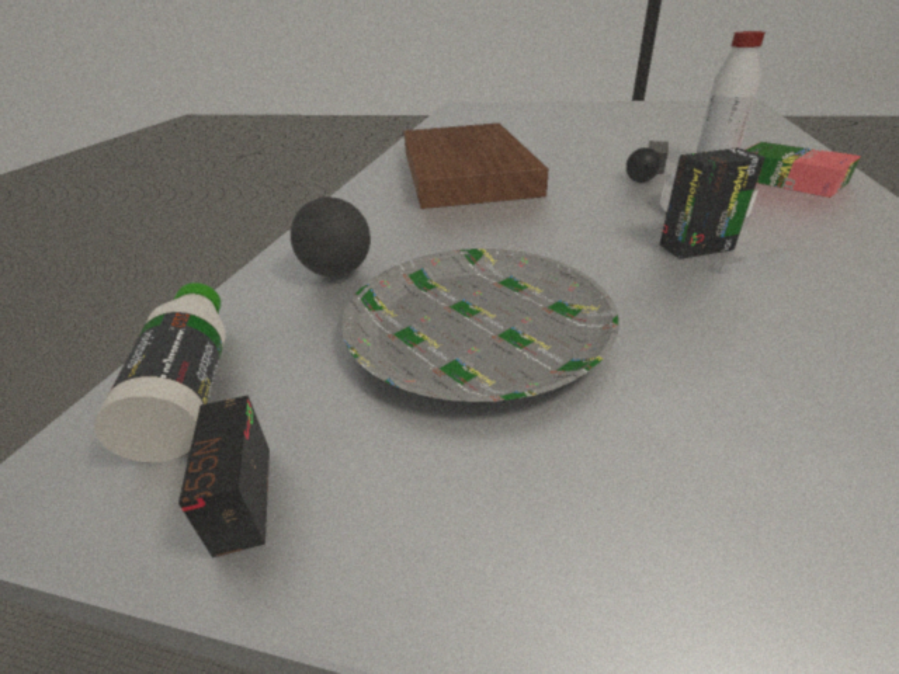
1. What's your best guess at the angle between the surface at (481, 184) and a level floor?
90°
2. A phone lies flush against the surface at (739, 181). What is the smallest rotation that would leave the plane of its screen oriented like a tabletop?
90°
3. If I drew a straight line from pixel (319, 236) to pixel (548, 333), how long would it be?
19.1 centimetres
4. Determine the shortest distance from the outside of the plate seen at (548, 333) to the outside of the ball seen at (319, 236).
2.6 centimetres
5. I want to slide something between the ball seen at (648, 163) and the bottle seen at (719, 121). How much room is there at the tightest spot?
6.0 centimetres
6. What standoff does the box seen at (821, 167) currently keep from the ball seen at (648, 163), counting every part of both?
8.9 centimetres
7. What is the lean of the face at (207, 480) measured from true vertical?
90°
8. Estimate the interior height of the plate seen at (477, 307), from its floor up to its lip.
1.3 centimetres
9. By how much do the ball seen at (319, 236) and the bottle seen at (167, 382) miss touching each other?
7.0 centimetres
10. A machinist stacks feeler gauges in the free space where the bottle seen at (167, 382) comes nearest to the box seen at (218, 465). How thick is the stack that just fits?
1.2 centimetres
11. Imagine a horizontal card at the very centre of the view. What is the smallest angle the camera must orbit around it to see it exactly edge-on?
36°
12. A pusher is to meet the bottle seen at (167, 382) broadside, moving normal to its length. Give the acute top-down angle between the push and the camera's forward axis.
77°
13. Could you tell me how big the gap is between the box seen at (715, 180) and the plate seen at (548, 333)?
10.7 centimetres
